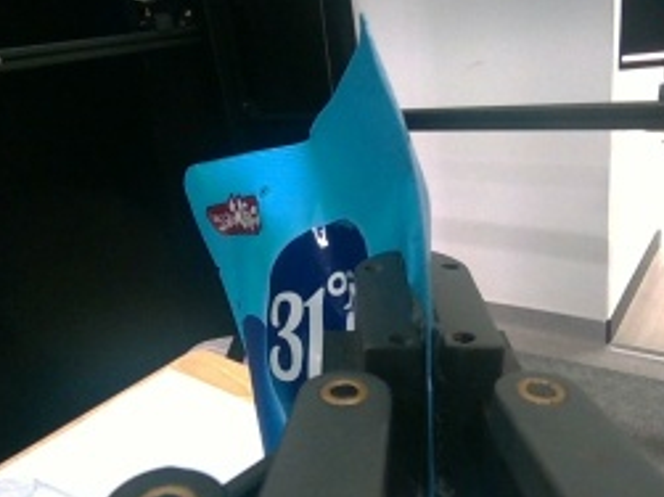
[INFO] depth to the spot at (183,91): 4.8 feet
[INFO] lens-to-pouch at (329,202) distance: 0.5 feet
[INFO] Euclidean distance the spot at (496,289) to the pouch at (329,202): 5.8 feet
[INFO] the spot at (355,220)/the spot at (628,405) closer to camera: The spot at (355,220)
[INFO] depth of the spot at (247,14): 4.6 feet
[INFO] Distance (the spot at (247,14), the spot at (628,405)): 4.4 feet
[INFO] the spot at (496,289) depth estimate: 6.1 feet
